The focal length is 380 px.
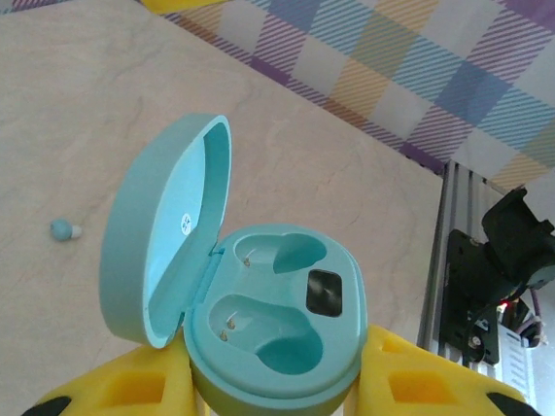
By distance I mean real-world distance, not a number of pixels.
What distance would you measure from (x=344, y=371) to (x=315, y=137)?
0.569 meters

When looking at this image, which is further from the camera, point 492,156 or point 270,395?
point 492,156

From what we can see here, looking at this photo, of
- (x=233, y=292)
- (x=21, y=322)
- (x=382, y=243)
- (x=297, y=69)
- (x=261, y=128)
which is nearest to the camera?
(x=233, y=292)

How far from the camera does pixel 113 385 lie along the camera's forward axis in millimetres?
66

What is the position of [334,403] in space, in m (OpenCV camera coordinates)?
(0.011, 0.036, 0.070)

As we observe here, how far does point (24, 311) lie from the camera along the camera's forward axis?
11.80 inches

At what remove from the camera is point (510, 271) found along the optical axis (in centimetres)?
41.8

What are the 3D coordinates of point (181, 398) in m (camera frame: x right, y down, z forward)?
(-0.016, 0.031, 0.062)

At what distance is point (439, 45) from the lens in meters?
0.637

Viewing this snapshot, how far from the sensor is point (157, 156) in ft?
0.230

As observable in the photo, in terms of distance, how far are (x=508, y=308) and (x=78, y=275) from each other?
52.3 centimetres

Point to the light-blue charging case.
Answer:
(279, 325)

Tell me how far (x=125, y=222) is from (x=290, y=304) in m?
0.041

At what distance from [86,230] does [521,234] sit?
441 mm

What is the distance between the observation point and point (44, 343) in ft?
0.952

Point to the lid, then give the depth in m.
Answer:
[167, 232], 0.090 m

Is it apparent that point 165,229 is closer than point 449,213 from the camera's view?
Yes

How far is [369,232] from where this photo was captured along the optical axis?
1.675 ft

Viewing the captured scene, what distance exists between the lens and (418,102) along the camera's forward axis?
70.1 centimetres
